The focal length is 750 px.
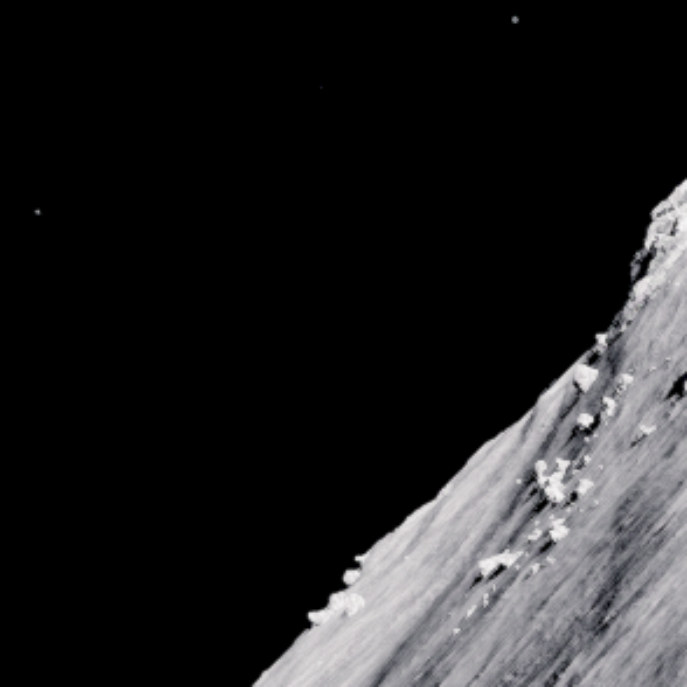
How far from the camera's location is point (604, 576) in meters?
22.1

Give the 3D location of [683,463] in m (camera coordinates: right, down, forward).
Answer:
(12.91, 4.59, 26.23)

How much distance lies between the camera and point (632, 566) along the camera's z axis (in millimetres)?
20115

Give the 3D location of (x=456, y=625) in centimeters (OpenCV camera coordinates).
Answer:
(689, 1663, 4293)

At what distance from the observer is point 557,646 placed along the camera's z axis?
1987 cm

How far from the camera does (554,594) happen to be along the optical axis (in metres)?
26.2

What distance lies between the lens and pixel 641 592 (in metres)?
17.3

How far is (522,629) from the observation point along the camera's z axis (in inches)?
1021

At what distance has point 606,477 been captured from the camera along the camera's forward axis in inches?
1610

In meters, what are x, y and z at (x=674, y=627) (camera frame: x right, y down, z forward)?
(6.51, 5.61, 13.55)

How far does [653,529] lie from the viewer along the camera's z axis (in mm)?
21700

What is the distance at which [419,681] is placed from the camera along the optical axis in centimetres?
3698
